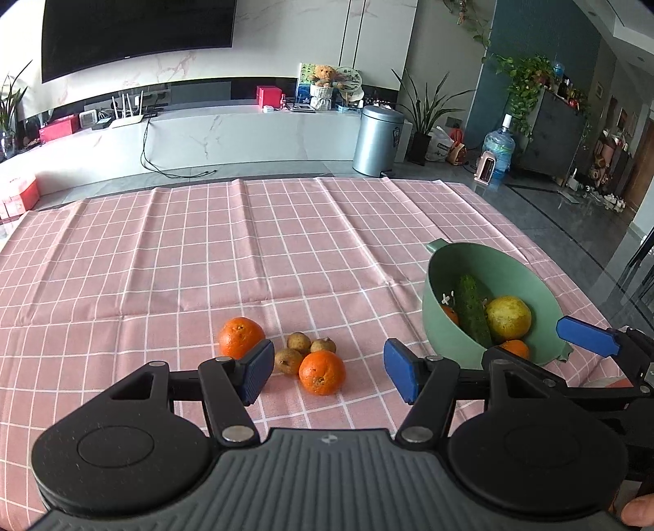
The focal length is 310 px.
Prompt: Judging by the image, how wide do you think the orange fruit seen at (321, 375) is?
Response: roughly 42 mm

